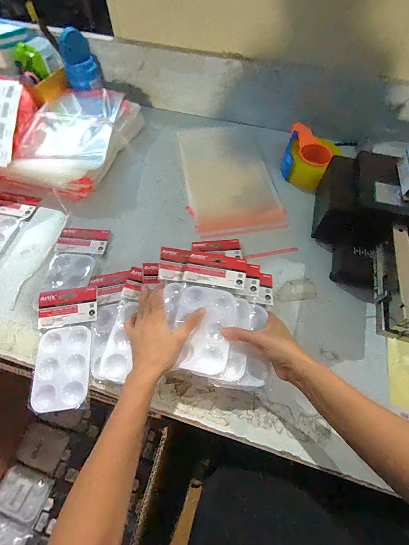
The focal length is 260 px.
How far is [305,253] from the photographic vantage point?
0.53 meters

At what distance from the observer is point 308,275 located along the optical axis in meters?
0.50

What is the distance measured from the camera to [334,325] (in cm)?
45.7

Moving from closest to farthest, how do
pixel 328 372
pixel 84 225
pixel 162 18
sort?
1. pixel 328 372
2. pixel 84 225
3. pixel 162 18

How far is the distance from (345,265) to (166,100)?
2.223 feet

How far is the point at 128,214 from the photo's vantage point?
57.8 centimetres

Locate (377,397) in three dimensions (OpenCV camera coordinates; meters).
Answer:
(0.269, 0.194, 0.400)

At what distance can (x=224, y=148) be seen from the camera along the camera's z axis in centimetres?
69.5

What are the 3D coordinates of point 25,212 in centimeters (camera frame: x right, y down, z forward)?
(-39.2, -13.3, 56.4)

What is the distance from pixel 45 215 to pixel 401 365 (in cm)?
74.2

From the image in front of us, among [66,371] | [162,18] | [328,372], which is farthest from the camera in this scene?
[162,18]

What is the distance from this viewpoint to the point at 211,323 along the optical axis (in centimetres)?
38.2

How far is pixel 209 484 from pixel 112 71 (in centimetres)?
100.7

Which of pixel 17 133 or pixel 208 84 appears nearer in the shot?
pixel 17 133

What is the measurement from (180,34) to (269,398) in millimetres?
825

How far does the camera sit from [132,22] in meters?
0.63

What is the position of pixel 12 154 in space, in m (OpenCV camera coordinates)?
(-0.408, -0.252, 0.548)

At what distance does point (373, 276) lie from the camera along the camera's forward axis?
1.474 ft

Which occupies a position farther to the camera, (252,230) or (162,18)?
(162,18)

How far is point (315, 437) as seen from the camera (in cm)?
37.8

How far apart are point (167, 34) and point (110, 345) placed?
73.7cm

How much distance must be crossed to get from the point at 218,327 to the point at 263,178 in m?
0.43

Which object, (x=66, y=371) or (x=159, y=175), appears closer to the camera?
(x=66, y=371)
